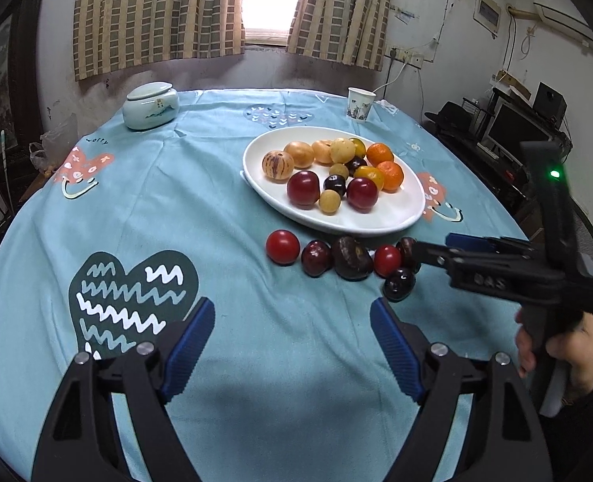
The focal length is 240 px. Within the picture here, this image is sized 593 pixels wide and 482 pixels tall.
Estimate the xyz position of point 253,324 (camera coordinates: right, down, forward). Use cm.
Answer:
(-3.5, 6.8, 18.8)

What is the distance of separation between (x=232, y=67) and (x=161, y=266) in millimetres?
1105

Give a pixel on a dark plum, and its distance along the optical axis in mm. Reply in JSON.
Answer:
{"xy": [399, 285], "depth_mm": 209}

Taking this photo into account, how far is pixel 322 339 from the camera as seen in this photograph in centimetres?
18.6

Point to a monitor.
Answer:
[517, 132]

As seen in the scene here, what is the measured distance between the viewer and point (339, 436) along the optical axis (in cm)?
13.2

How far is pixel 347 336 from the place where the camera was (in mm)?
190

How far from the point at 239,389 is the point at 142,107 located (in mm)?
515

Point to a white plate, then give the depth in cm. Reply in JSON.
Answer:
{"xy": [371, 221], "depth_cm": 28.7}

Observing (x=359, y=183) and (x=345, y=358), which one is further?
(x=359, y=183)

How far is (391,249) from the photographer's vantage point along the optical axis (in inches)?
9.12

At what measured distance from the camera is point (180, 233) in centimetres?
24.0

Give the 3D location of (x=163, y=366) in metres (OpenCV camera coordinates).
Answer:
(-0.045, 0.043, 0.066)

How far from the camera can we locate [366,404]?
150mm

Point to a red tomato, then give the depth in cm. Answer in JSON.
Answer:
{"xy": [283, 247], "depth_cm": 22.0}

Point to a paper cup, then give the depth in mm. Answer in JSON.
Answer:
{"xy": [360, 105], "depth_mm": 520}

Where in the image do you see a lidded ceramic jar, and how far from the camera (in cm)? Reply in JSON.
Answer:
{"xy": [150, 105], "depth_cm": 37.2}

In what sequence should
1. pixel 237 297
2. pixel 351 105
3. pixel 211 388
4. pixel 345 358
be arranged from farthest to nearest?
pixel 351 105, pixel 237 297, pixel 345 358, pixel 211 388

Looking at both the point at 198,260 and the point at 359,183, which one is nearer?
the point at 198,260

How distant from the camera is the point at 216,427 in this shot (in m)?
0.127

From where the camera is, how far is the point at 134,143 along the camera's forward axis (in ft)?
1.193

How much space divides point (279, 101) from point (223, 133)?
24.8 centimetres

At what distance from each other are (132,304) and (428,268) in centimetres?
31.4
